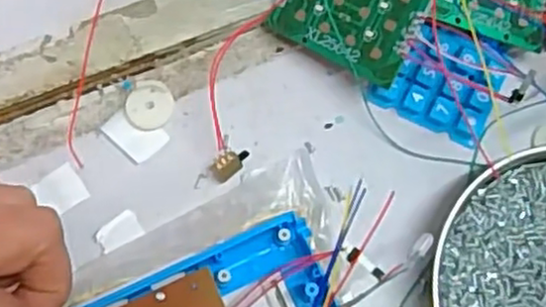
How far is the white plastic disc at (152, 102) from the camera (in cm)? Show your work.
Endpoints: (149, 80), (149, 131)
Physical span ~ 2.5 cm
Apparent span = 131 - 80 = 51 px
Focal length ~ 700 px
Distance from the camera = focal length * physical span / apparent span = 700 * 2.5 / 51 = 34.3 cm
